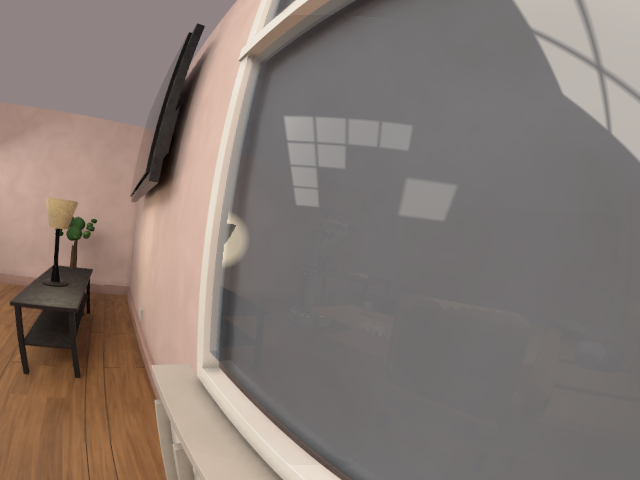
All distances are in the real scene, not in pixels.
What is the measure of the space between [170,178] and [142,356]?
1537 millimetres

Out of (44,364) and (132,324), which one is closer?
(44,364)

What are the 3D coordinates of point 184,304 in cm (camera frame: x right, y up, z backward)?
(-57.8, -27.5, -110.8)

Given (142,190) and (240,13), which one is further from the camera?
(142,190)

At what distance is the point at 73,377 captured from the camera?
52.31 inches

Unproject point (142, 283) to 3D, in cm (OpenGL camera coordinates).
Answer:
(-171.1, -41.9, -237.8)

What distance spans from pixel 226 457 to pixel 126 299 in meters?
4.157

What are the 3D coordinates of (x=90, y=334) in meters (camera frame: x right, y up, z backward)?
(-2.259, -0.930, -2.078)

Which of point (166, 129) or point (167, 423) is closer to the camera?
point (167, 423)

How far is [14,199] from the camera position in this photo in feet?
8.088

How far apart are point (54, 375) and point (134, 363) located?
718 millimetres

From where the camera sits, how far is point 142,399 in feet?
4.682

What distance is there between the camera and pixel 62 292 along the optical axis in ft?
5.113

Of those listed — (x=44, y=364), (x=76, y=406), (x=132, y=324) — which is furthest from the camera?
(x=132, y=324)

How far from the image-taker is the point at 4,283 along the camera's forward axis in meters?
2.330

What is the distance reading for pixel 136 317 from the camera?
2.600 m

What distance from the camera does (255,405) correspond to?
0.608 metres

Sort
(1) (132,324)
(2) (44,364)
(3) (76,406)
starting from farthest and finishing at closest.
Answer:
(1) (132,324)
(2) (44,364)
(3) (76,406)

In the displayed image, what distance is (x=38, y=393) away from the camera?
97.8cm

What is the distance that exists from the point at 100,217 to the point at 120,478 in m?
3.959

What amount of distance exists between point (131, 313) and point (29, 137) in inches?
127.07

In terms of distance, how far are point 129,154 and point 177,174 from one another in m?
3.240

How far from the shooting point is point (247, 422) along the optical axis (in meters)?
0.480
